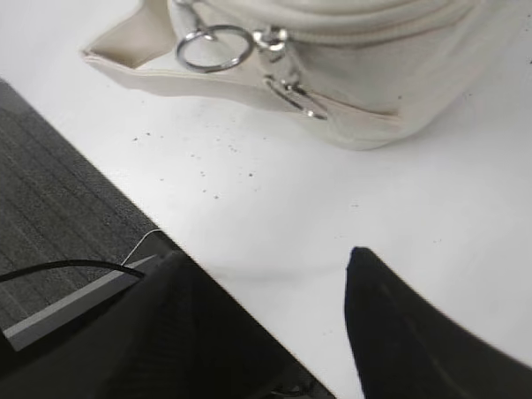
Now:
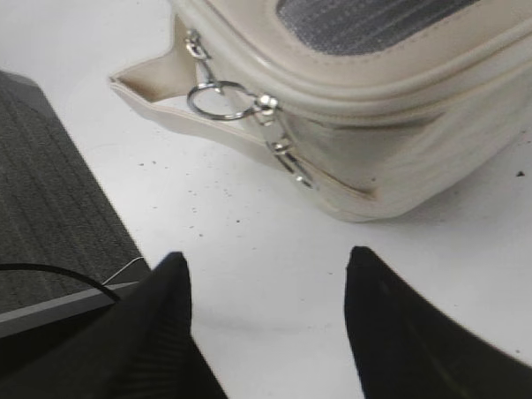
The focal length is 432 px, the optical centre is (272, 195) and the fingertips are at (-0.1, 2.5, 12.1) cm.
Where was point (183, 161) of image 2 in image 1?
[178, 126]
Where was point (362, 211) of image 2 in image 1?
[382, 136]
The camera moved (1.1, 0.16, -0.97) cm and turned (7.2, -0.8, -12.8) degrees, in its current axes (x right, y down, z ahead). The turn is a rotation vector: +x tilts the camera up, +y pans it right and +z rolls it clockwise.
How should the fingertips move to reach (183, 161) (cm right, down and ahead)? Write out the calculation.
Same point in image 1: (178, 126)
Lens distortion: small
Without the rotation = (178, 126) rotated by (-7.2, 0.8, 12.8) degrees = (197, 163)
Disparity in x = 197 − 183 = 14 px
Pixels from centre = 197 − 272 = -75 px
Depth = (focal length × move right − pixels from centre × move ahead) ÷ disparity = (432 × 1.1 − (-75) × (-0.97)) ÷ 14 = (475.2 − 72.75) ÷ 14 = 402.45 ÷ 14 = 28.7 cm
Right of the camera = (x − centre x) × depth ÷ focal length = (183 − 272) × 28.7 ÷ 432 = -5.9 cm
Down from the camera = (y − centre y) × depth ÷ focal length = (161 − 195) × 28.7 ÷ 432 = -2.3 cm
Offset = (right, down, depth) − fingertips = (-5.9, -2.3, 28.7) − (-0.1, 2.5, 12.1) = (-5.8, -4.8, 16.6) cm
Between the fingers? no
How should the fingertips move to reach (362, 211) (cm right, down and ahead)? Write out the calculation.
Same point in image 1: (382, 136)
Lens distortion: small
Without the rotation = (382, 136) rotated by (-7.2, 0.8, 12.8) degrees = (392, 216)
Disparity in x = 392 − 362 = 30 px
Pixels from centre = 392 − 272 = 120 px
Depth = (focal length × move right − pixels from centre × move ahead) ÷ disparity = (432 × 1.1 − 120 × (-0.97)) ÷ 30 = (475.2 − (-116.4)) ÷ 30 = 591.6 ÷ 30 = 19.7 cm
Right of the camera = (x − centre x) × depth ÷ focal length = (362 − 272) × 19.7 ÷ 432 = 4.1 cm
Down from the camera = (y − centre y) × depth ÷ focal length = (211 − 195) × 19.7 ÷ 432 = 0.7 cm
Offset = (right, down, depth) − fingertips = (4.1, 0.7, 19.7) − (-0.1, 2.5, 12.1) = (4.2, -1.8, 7.6) cm
Between the fingers? no
